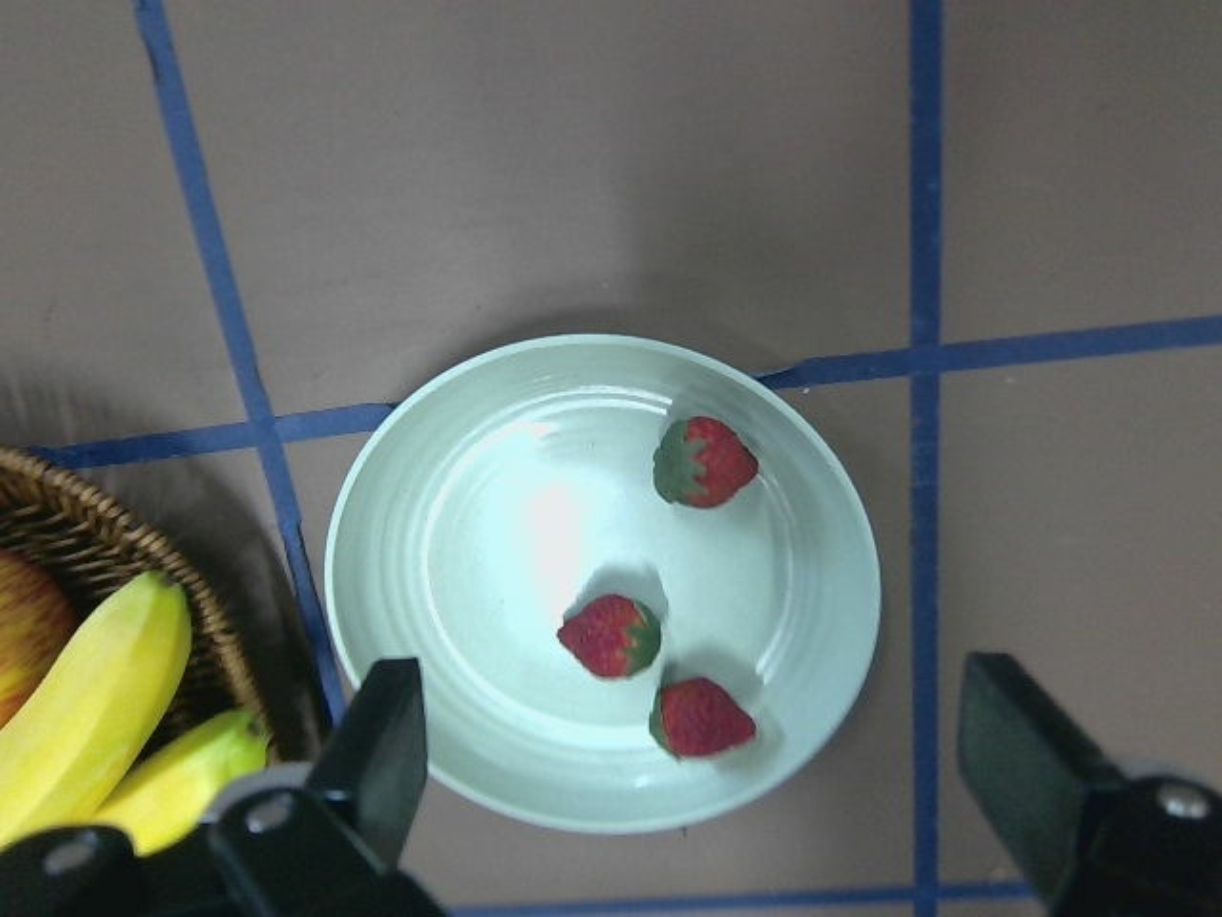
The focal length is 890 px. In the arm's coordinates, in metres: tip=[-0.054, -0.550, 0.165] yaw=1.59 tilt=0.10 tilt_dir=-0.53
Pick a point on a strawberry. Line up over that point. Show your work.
Strawberry: pixel (701, 459)
Spot straight below the gripper: (693, 454)
Gap right in the picture ≈ 0.003 m
Gap up in the picture ≈ -0.001 m
Picture right, in the arm's axes = (cos(yaw), sin(yaw)) = (cos(1.59), sin(1.59)) = (-0.019, 1.000)
Picture up, in the arm's axes = (-sin(yaw), cos(yaw)) = (-1.000, -0.019)
Move = gap right × picture right + gap up × picture up = 0.003 × (-0.019, 1.000) + (-0.001) × (-1.000, -0.019) = (0.001, 0.003) m
Goal = tip + move = (-0.054, -0.550) + (0.001, 0.003) = (-0.053, -0.547) m
Distance to move = √(0.001² + 0.003²) = 0.003 m
Lined up before moving (within 0.02 m)? 0.003 < 0.02, so yes
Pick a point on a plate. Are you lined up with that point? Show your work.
Plate: pixel (499, 505)
Spot straight below the gripper: (693, 454)
Gap right in the picture ≈ -0.071 m
Gap up in the picture ≈ -0.028 m
Picture right, in the arm's axes = (cos(yaw), sin(yaw)) = (cos(1.59), sin(1.59)) = (-0.019, 1.000)
Picture up, in the arm's axes = (-sin(yaw), cos(yaw)) = (-1.000, -0.019)
Move = gap right × picture right + gap up × picture up = -0.071 × (-0.019, 1.000) + (-0.028) × (-1.000, -0.019) = (0.029, -0.070) m
Goal = tip + move = (-0.054, -0.550) + (0.029, -0.070) = (-0.025, -0.620) m
Distance to move = √(0.029² + (-0.070)²) = 0.076 m
Lined up (within 0.02 m)? 0.076 ≥ 0.02, so no
